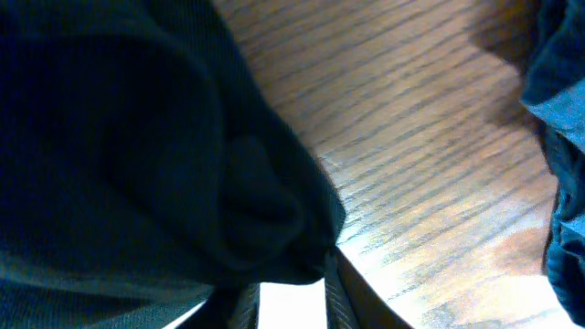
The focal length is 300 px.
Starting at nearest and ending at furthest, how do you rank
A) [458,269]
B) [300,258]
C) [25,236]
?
[25,236]
[300,258]
[458,269]

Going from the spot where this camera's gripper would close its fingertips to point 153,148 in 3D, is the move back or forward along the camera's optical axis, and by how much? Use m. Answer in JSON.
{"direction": "back", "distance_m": 0.018}

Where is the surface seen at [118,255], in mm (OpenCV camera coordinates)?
(-46, 25, 78)

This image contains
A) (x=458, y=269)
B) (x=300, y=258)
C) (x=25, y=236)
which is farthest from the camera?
(x=458, y=269)

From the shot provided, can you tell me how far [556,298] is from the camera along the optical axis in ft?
0.444

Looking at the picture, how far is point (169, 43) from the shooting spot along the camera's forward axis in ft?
0.231

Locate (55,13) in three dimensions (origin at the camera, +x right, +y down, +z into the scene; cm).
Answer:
(-5.2, -3.3, 6.6)

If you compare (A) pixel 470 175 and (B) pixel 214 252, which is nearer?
(B) pixel 214 252

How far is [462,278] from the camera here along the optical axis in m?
0.120

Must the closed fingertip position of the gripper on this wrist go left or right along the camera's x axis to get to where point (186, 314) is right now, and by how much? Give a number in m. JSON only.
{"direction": "left", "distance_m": 0.033}

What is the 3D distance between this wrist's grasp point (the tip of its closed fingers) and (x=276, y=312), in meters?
0.023

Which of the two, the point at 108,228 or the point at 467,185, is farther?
the point at 467,185

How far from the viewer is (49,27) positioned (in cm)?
6.6

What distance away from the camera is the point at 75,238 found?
7.6cm

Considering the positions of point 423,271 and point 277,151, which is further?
point 423,271

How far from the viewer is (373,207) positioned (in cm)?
10.0

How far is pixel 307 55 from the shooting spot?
0.080 metres

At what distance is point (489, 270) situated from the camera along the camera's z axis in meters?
0.121

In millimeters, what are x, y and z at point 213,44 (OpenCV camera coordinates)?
(-19, -29, 73)

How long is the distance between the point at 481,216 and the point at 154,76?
0.391 feet

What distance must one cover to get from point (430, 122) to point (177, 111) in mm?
75

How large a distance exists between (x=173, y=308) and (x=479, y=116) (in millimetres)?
116

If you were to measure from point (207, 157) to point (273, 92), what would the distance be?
2.5 cm

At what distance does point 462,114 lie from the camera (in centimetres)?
9.5

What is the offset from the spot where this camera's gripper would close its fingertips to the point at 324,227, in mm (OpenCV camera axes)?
(11, -14, 1)

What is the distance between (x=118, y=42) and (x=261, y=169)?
4.7cm

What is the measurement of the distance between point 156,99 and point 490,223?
4.85 inches
